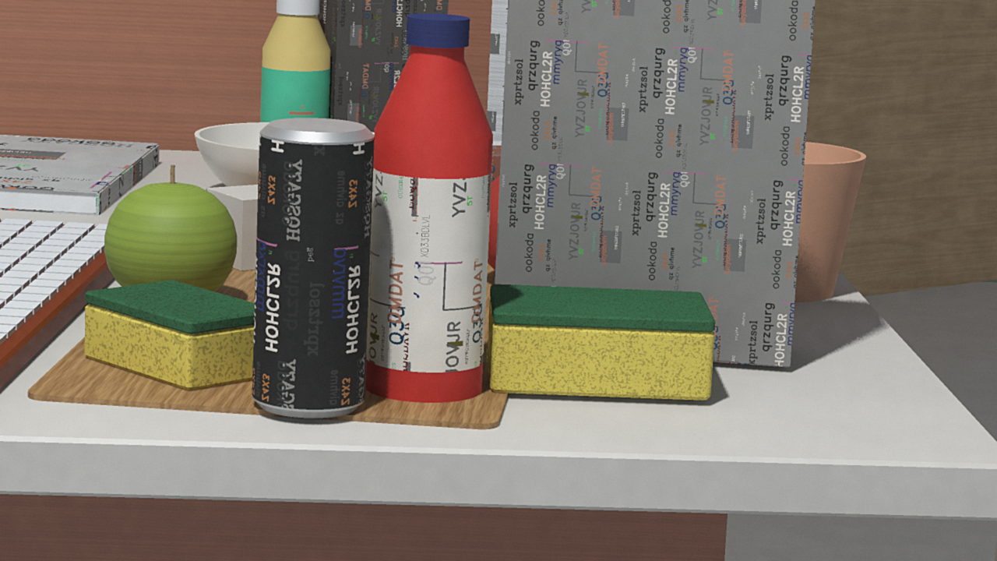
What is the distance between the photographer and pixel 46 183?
5.931 feet

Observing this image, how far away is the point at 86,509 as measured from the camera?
217.9 centimetres

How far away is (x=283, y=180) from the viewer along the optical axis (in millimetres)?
1267

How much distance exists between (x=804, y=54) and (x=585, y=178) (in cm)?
12.9

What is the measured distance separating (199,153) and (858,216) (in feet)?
13.446

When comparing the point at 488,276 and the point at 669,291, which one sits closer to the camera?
the point at 669,291

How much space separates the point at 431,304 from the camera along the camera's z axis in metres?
1.320

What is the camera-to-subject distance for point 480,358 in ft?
4.417

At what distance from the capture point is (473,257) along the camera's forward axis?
132.5cm

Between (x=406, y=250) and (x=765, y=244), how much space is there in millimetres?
212

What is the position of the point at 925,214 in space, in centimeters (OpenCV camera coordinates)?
(94.7, -14.6, 616.1)

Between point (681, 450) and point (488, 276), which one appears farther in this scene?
point (488, 276)

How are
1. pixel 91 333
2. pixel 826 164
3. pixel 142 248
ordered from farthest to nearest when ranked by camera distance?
pixel 826 164, pixel 142 248, pixel 91 333

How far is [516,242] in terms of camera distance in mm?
1442

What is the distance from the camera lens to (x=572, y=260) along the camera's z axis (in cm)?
144.0

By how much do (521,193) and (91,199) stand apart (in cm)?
44.6

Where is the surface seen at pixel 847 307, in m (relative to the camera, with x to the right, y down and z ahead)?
(0.202, 0.016, 1.611)

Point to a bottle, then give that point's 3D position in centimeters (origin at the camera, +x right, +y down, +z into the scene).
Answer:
(295,65), at (-14.1, -15.0, 193.6)
